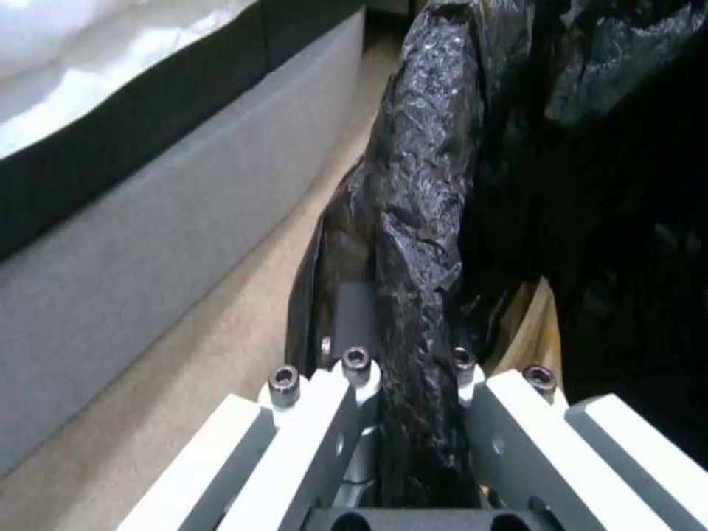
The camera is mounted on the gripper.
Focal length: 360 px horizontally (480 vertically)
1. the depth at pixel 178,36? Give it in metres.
0.347
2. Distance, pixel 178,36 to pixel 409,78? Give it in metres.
0.319
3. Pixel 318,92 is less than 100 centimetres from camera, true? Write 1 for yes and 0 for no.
1
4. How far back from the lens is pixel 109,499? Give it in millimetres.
367
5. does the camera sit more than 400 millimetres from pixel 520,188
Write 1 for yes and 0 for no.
0
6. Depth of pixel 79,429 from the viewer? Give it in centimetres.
40.9
